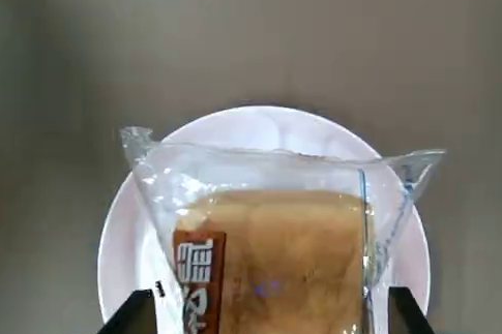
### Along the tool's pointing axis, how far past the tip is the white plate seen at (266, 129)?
~8.7 centimetres.

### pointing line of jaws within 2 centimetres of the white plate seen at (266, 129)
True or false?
False.

